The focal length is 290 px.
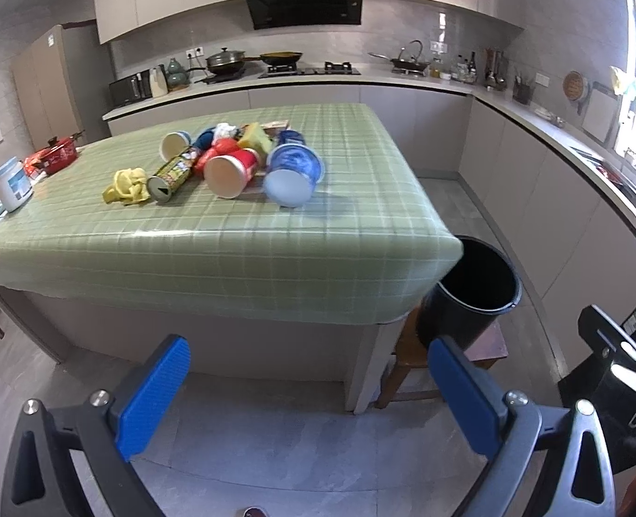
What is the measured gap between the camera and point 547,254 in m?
1.087

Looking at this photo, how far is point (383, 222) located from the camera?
341 mm

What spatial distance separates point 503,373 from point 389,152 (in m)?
1.071

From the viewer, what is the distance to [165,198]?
0.398 meters

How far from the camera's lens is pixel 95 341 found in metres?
0.924

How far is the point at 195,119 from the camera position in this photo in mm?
723

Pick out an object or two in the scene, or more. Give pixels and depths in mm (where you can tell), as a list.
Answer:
- white jar (12,182)
- green can (172,177): 393 mm
- red cup (232,171): 372 mm
- red pot (58,155)
- crumpled yellow wrapper (127,186): 400 mm
- green checked table (221,236): 338 mm

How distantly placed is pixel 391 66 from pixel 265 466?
2.577 metres

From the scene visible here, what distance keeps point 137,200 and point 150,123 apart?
1814 mm

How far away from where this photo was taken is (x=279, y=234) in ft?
1.094

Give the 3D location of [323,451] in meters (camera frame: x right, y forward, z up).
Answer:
(0.026, 0.819, -0.656)

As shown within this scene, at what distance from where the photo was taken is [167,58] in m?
1.712

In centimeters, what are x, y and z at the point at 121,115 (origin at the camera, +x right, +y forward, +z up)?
(-148.1, 159.5, 109.4)

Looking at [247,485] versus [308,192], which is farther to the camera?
[247,485]

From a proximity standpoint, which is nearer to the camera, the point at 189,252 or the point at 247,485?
the point at 189,252

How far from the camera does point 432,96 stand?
1596mm

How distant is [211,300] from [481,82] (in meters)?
2.612
